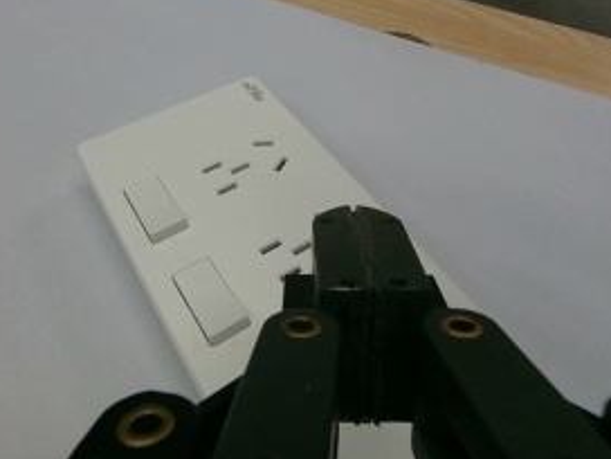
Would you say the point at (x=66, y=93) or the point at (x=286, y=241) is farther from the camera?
The point at (x=66, y=93)
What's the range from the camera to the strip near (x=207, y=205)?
17.7 cm
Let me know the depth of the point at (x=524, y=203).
20.9 cm
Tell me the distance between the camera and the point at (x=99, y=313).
18.0 cm
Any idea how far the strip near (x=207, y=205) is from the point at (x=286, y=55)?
13.2 cm
